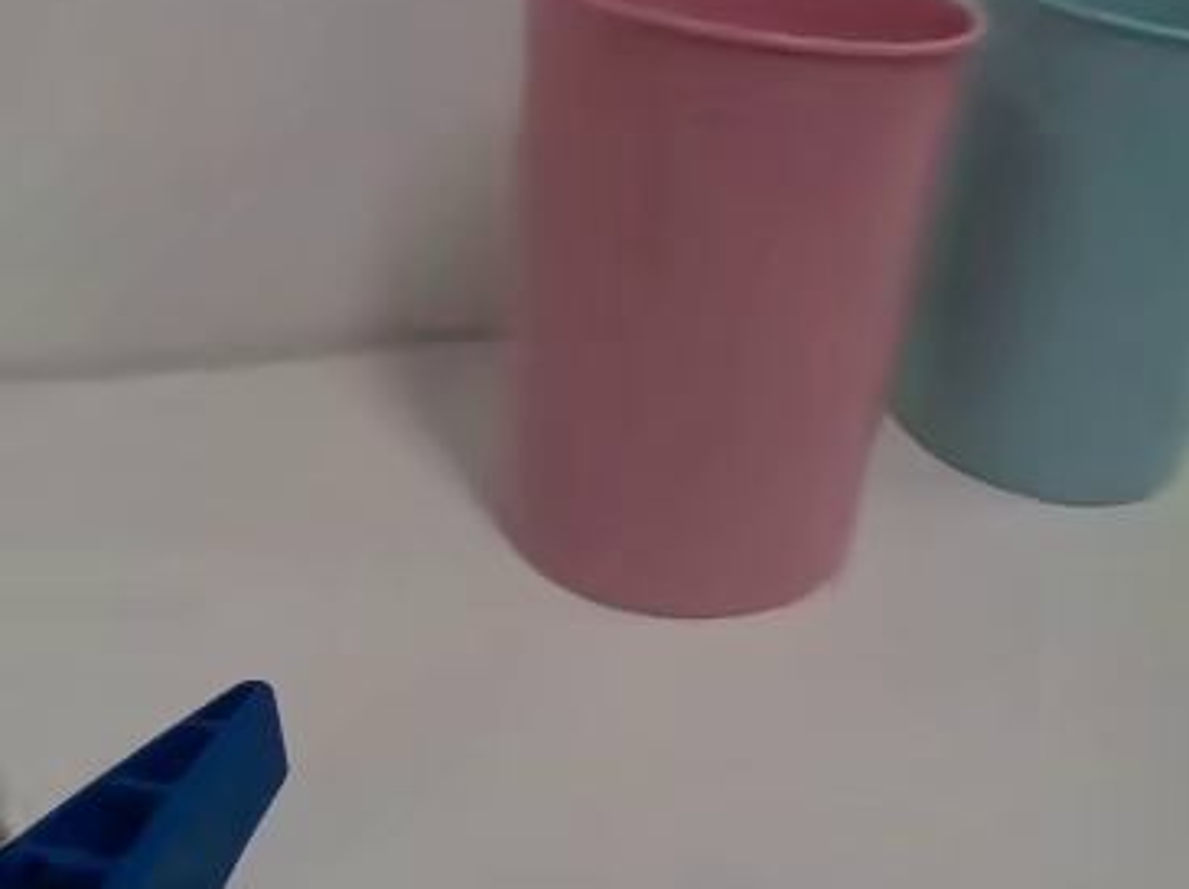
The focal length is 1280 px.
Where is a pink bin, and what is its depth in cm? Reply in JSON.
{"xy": [721, 216], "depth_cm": 39.8}
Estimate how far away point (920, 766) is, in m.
0.423
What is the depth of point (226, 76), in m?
0.529
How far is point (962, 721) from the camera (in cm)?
44.7
